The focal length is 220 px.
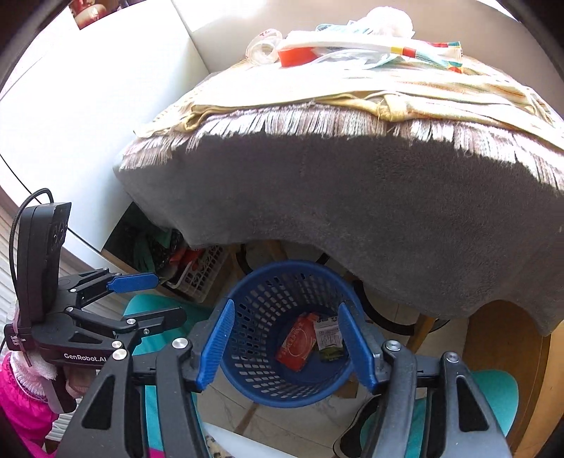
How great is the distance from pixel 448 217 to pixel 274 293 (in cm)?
38.3

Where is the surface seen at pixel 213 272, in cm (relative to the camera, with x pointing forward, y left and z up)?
(80.0, 27.2, -10.7)

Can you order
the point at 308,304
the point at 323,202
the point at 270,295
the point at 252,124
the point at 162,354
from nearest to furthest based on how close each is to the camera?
the point at 162,354 < the point at 252,124 < the point at 323,202 < the point at 270,295 < the point at 308,304

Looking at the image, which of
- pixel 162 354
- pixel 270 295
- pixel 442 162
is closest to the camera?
pixel 162 354

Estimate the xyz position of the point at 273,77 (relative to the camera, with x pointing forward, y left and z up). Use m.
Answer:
(0.159, 0.010, 0.157)

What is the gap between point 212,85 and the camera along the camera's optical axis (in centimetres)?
27.2

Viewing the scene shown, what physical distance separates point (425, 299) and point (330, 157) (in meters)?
0.193

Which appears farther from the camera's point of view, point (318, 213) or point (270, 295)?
point (270, 295)

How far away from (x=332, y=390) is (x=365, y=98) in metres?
0.324

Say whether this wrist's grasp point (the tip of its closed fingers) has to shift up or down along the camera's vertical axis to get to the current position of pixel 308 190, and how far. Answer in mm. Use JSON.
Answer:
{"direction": "up", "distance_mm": 80}

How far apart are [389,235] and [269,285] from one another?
0.301 m

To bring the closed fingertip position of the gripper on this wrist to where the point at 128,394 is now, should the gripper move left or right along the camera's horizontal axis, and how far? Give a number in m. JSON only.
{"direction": "left", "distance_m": 0.053}

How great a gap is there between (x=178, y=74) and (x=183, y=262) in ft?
2.005

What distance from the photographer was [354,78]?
0.380ft

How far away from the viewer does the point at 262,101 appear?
13.5 centimetres

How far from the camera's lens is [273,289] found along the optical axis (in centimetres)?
44.3

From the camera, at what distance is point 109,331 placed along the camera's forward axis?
95mm

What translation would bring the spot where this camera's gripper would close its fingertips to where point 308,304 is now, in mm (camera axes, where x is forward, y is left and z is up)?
(387, -60, -108)

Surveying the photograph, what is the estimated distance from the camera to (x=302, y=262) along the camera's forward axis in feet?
1.236

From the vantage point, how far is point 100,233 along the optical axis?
396 millimetres

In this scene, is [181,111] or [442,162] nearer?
[442,162]

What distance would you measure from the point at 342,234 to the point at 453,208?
0.366 ft

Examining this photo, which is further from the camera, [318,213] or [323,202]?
[318,213]

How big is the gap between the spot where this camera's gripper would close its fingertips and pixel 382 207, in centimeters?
9.6

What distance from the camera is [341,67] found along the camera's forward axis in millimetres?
134

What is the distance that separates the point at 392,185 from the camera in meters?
0.122

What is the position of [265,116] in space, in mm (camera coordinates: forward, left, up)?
(130, 12, 89)
